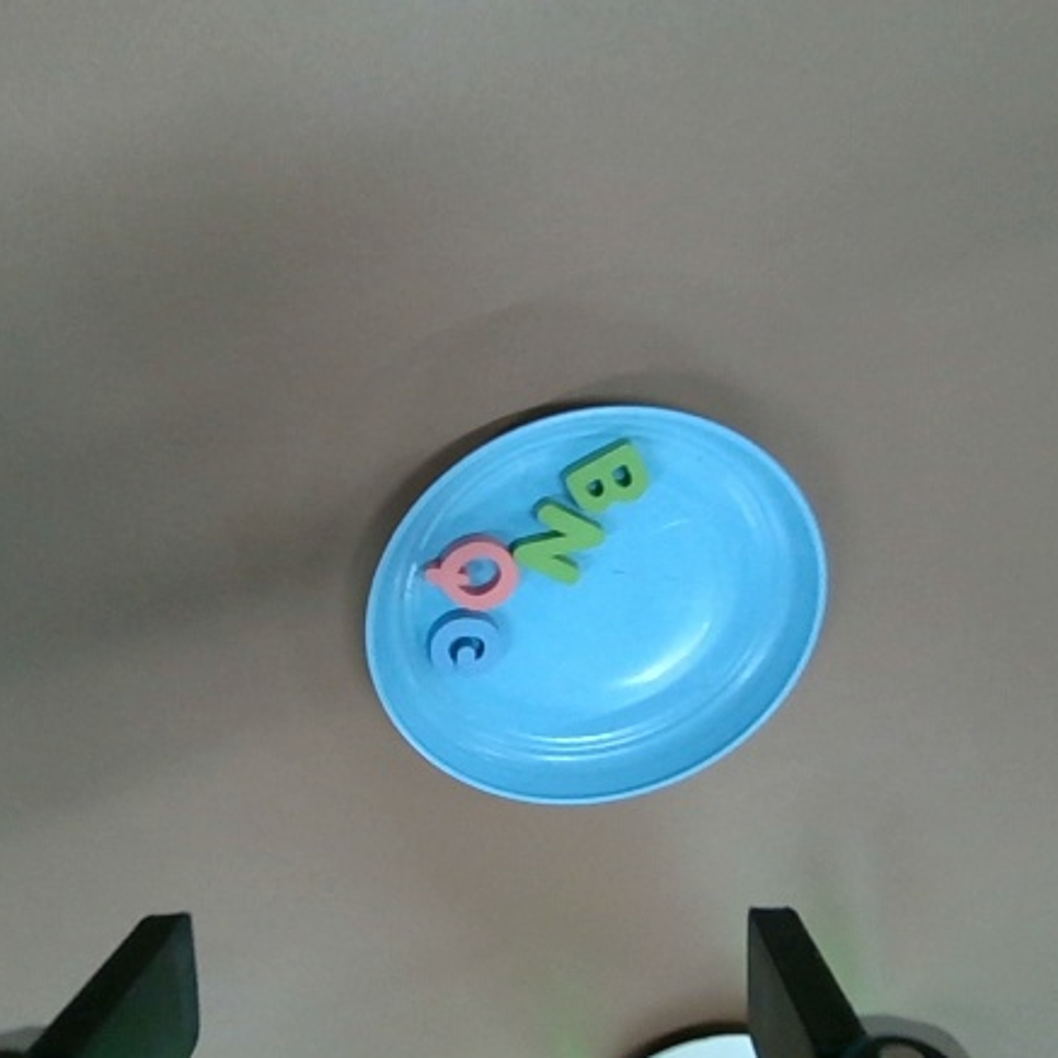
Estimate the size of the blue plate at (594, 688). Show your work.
Actual size: about 19.6 cm
Edges: (388, 709), (806, 500)
Apparent size = sqrt((806 - 388)^2 + (709 - 500)^2) = 467 px
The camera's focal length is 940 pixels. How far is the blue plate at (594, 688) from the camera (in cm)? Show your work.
Distance = focal length * actual size / apparent size = 940 * 19.6 / 467 = 39.5 cm
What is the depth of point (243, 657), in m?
0.407
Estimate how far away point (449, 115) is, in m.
0.312
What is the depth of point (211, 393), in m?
0.347
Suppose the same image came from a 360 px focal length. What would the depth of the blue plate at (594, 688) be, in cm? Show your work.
Distance = focal length * actual size / apparent size = 360 * 19.6 / 467 = 15.1 cm
